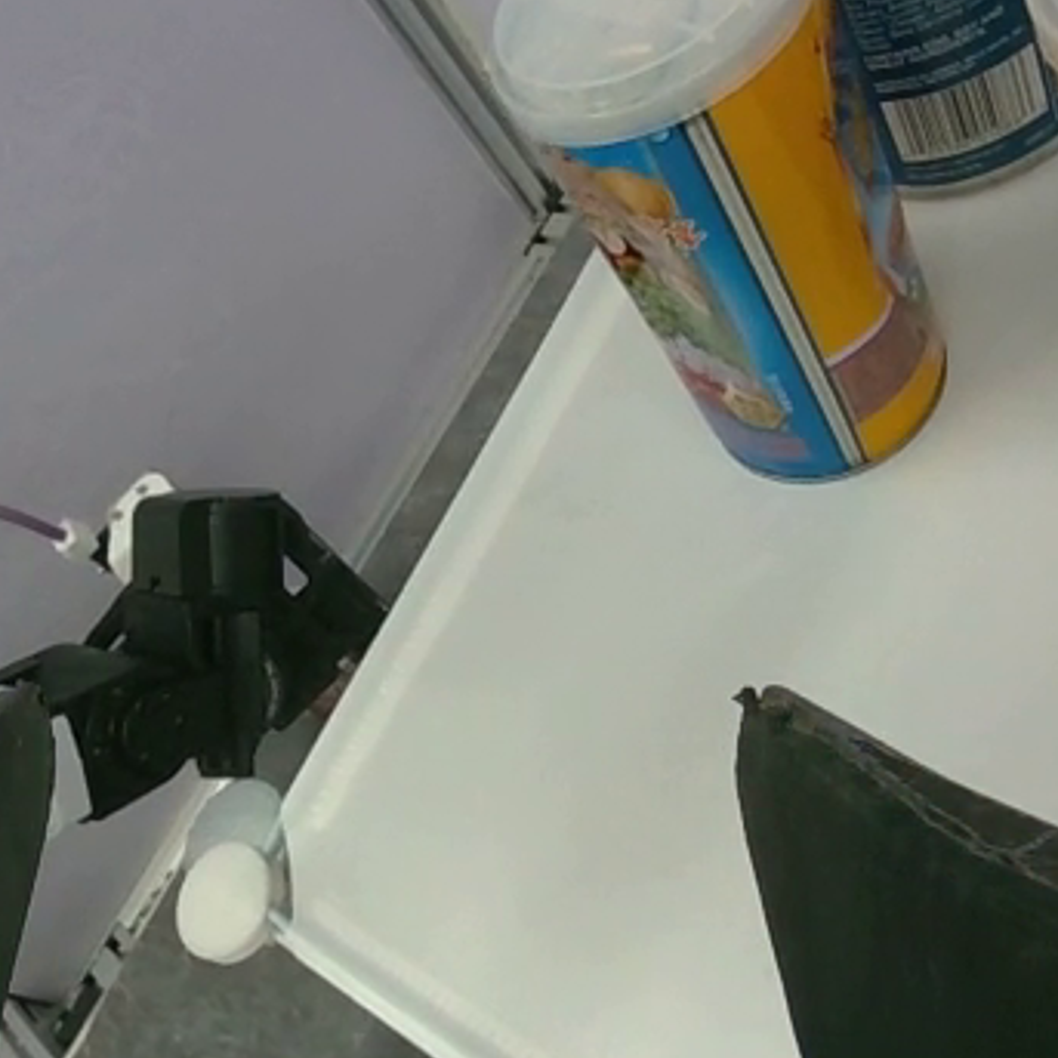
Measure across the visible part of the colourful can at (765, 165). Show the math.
Physical size: about 6.2 cm
Edges: (586, 220), (872, 133)
Apparent size = sqrt((872 - 586)^2 + (220 - 133)^2) = 299 px
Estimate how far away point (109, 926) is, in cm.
90.2
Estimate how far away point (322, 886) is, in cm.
34.6
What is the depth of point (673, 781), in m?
0.305
